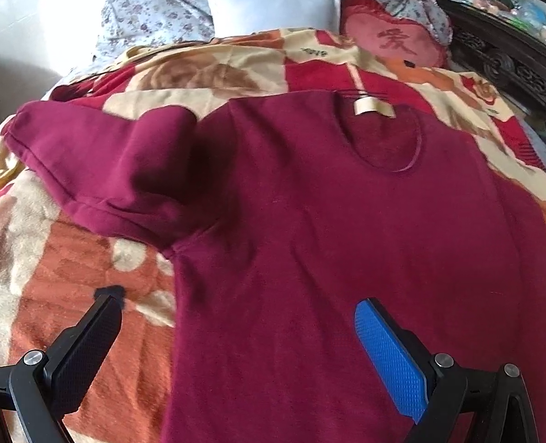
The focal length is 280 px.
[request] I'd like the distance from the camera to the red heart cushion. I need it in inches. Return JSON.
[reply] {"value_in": 28.1}
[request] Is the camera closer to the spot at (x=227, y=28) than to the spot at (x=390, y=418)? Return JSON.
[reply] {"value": false}
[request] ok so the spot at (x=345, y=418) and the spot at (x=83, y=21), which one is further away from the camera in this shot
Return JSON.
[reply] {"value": "spot at (x=83, y=21)"}
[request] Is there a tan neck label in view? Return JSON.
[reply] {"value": true}
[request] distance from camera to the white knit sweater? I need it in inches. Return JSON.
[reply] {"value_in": null}
